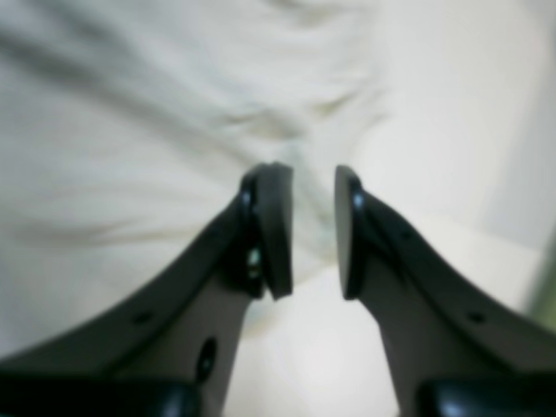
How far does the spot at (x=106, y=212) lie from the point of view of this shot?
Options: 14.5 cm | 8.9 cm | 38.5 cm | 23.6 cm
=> 23.6 cm
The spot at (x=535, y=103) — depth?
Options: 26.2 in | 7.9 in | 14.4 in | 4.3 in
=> 14.4 in
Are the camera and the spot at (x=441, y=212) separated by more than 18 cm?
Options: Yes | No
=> Yes
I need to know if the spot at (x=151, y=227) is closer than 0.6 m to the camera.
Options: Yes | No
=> Yes
